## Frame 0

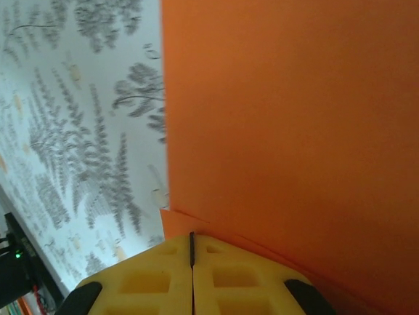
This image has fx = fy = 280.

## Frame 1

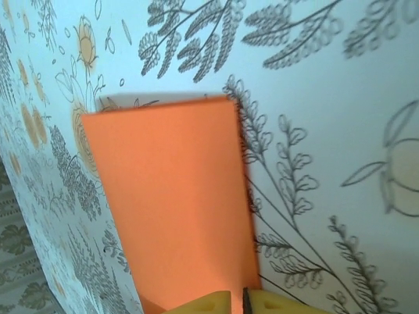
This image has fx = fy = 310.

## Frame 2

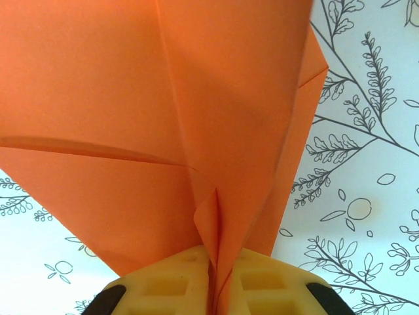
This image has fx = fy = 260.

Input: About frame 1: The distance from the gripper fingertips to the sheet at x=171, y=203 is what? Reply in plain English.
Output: About 3.9 centimeters from the sheet at x=171, y=203.
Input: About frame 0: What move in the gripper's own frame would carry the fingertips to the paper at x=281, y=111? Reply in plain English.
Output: 1.9 centimeters to the right, 5.1 centimeters up and 1.0 centimeters back, relative to the hand.
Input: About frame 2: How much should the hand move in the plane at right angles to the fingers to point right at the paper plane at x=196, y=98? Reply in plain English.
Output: Needs 0.6 centimeters to the left and 5.5 centimeters up to point at the paper plane at x=196, y=98.
